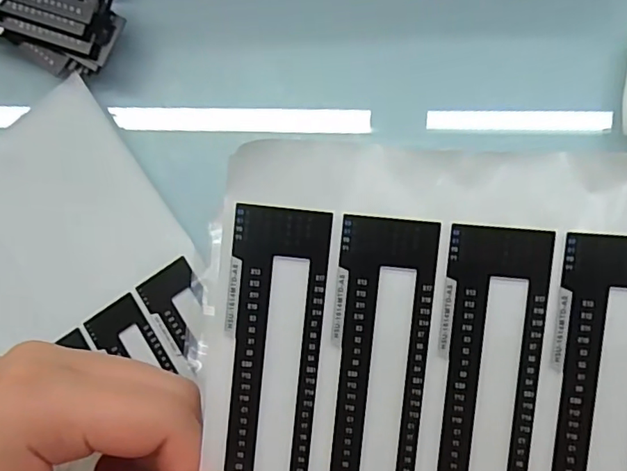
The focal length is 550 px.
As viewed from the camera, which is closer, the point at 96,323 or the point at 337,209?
the point at 337,209

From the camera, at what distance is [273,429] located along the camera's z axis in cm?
16.3

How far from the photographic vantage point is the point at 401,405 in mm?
164

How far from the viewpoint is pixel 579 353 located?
0.159 metres

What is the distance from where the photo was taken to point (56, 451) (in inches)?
5.56

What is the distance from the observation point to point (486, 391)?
0.533ft

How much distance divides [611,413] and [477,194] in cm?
7.3

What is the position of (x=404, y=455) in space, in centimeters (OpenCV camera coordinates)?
(2.8, 6.8, 16.3)

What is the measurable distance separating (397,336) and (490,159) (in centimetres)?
5.9

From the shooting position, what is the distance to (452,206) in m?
0.168

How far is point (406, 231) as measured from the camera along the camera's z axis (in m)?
0.168

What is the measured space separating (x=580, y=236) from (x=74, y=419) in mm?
151

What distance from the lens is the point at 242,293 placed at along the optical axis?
0.165m

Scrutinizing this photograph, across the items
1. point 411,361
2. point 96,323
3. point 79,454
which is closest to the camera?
point 79,454

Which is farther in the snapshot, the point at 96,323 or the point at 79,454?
the point at 96,323

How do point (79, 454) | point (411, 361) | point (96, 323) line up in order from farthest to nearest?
point (96, 323)
point (411, 361)
point (79, 454)

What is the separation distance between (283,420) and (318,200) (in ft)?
0.222

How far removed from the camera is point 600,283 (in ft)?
0.524

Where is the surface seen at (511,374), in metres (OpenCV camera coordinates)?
(0.059, 0.042, 0.162)

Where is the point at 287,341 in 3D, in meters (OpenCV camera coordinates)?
(-0.008, 0.033, 0.165)

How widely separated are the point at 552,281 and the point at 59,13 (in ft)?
0.815

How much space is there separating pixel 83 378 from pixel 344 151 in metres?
0.101
